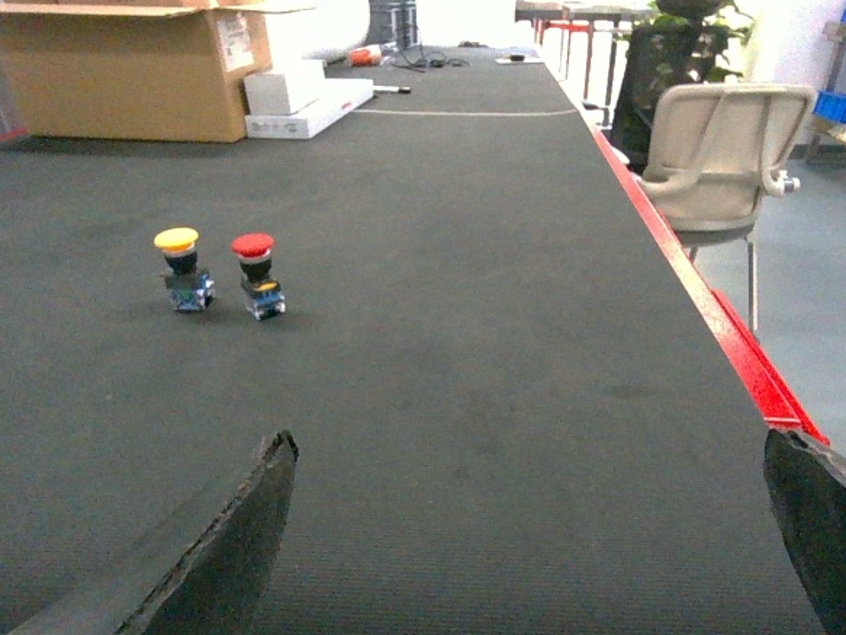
Relative to the jaws, the side-to-side position of the red edge strip at (x=781, y=410) is 23.4 cm right.
Projected onto the approach axis, the distance from the fingertips to the red edge strip at (x=781, y=410) comes to 29.9 cm.
